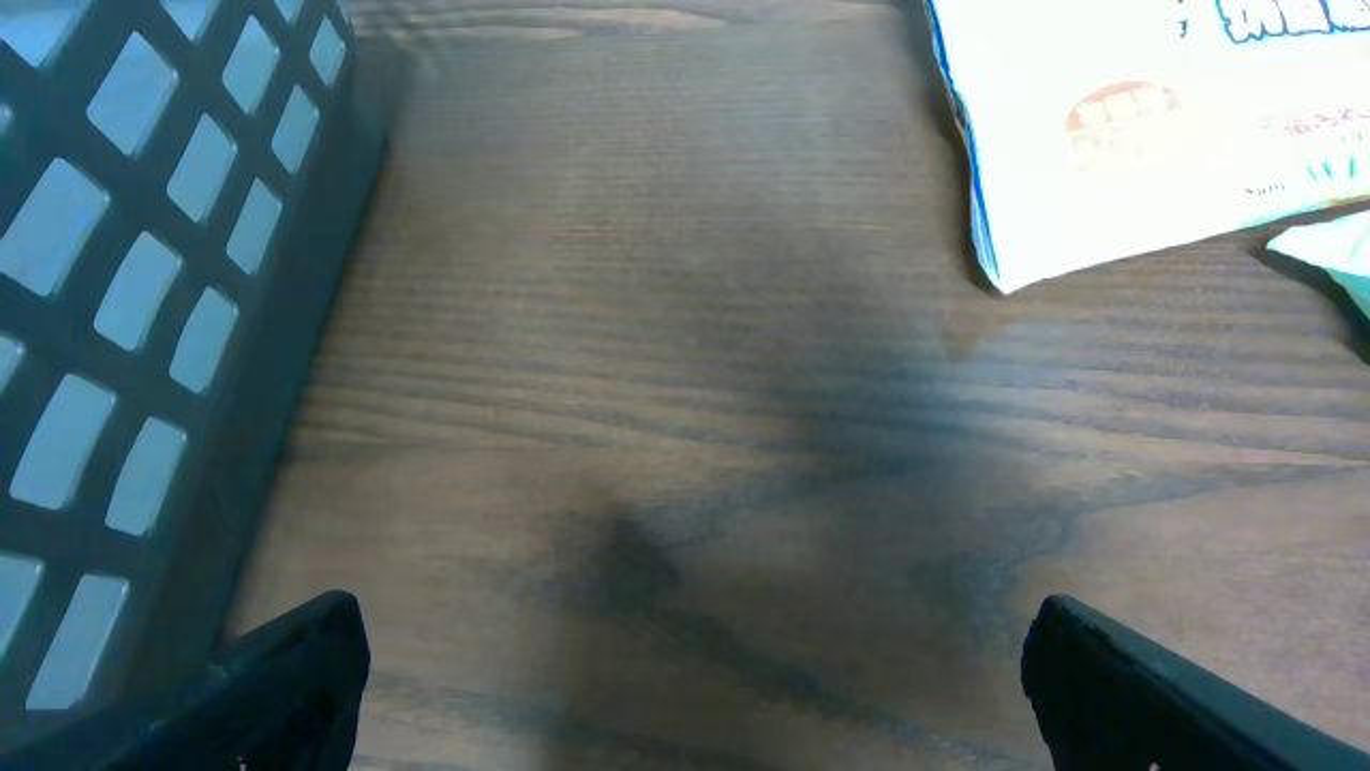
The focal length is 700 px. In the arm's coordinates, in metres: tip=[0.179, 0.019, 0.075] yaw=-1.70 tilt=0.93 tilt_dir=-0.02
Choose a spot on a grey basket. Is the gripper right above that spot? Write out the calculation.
Grey basket: pixel (193, 142)
Spot straight below the gripper: (731, 679)
Gap right in the image ≈ -0.119 m
Gap up in the image ≈ 0.110 m
Image right, in the arm's axes = (cos(yaw), sin(yaw)) = (cos(-1.70), sin(-1.70)) = (-0.129, -0.992)
Image up, in the arm's axes = (-sin(yaw), cos(yaw)) = (0.992, -0.129)
Move = gap right × image right + gap up × image up = -0.119 × (-0.129, -0.992) + 0.110 × (0.992, -0.129) = (0.124, 0.104) m
Target = tip + move = (0.179, 0.019) + (0.124, 0.104) = (0.303, 0.123) m
Length of the move = √(0.124² + 0.104²) = 0.162 m
Lined up (within 0.02 m)? 0.162 ≥ 0.02, so no
